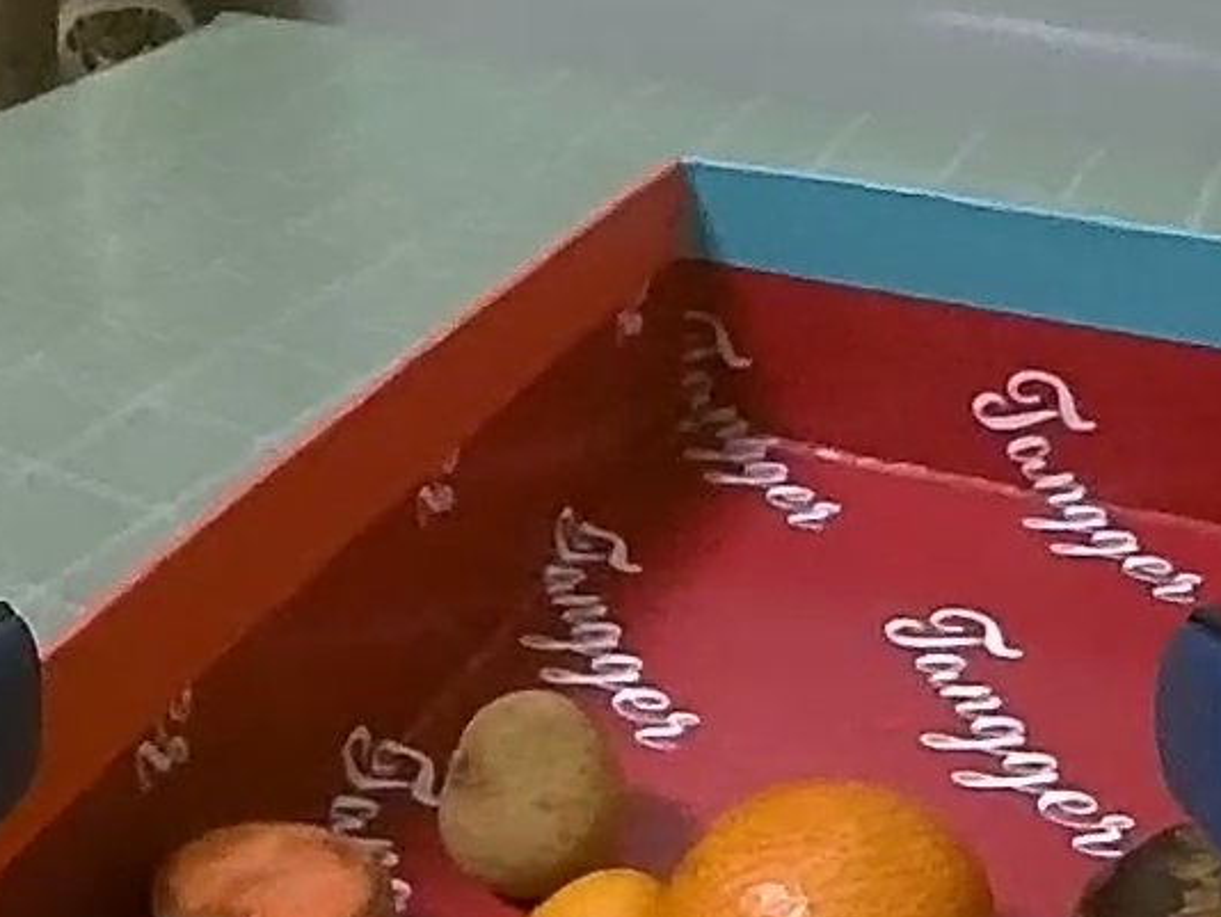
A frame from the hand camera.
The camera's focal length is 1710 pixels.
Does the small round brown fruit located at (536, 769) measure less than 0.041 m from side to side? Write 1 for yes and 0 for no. 1
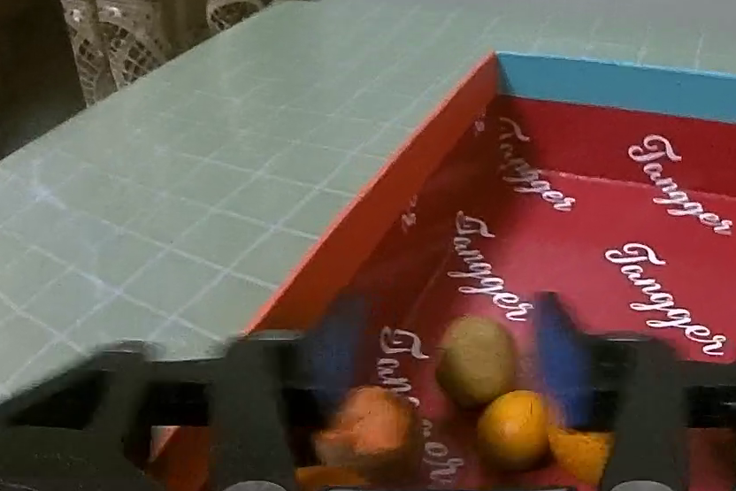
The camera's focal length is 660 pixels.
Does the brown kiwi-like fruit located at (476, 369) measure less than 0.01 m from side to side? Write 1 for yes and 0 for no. 0
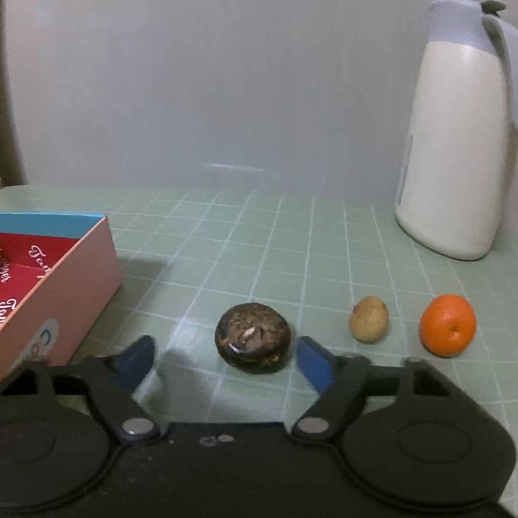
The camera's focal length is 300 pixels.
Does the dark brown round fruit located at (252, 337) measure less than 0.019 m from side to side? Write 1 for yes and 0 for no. 0
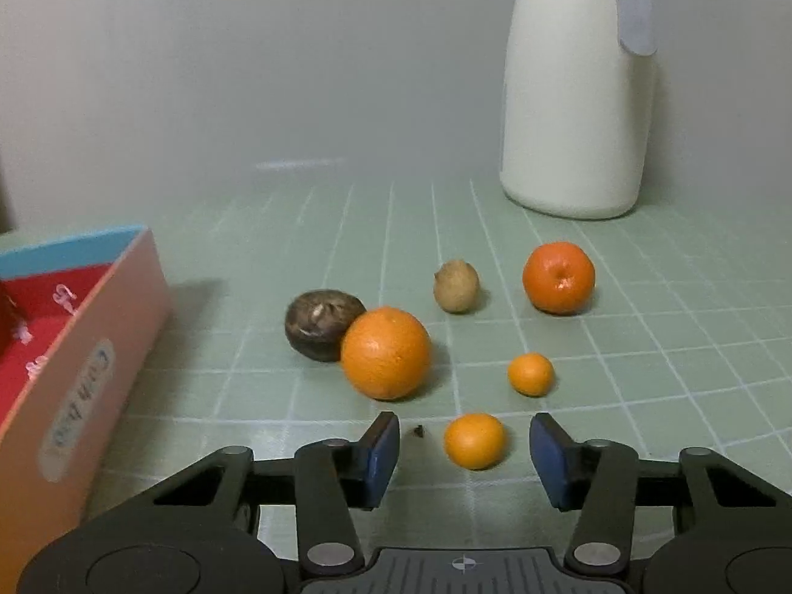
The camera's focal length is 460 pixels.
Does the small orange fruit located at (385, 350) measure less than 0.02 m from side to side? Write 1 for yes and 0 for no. 0
